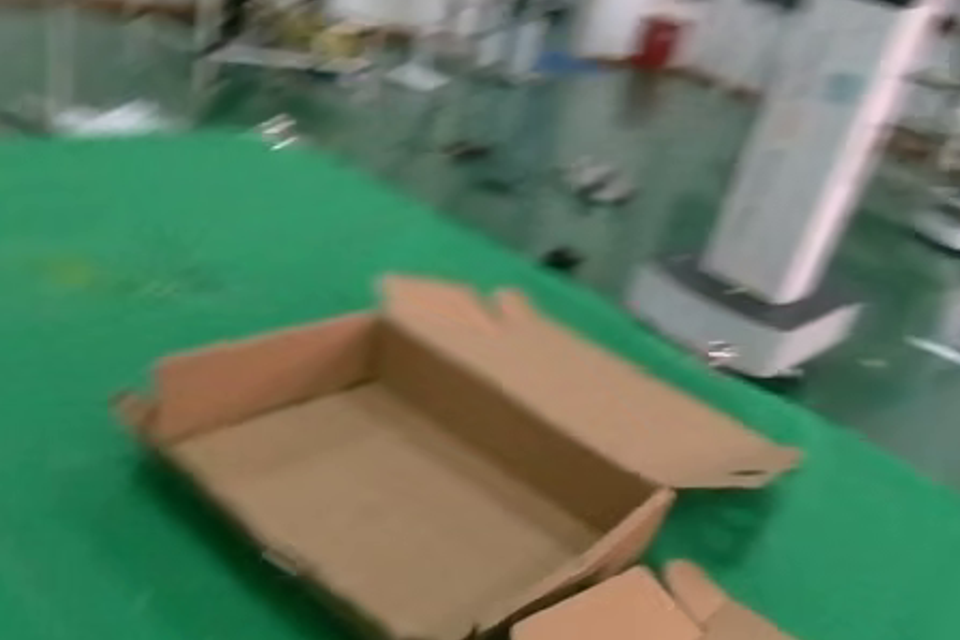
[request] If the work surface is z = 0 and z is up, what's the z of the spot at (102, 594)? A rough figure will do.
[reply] 0 in
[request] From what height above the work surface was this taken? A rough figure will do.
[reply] 12 in
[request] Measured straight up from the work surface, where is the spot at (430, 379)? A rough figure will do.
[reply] 1 in
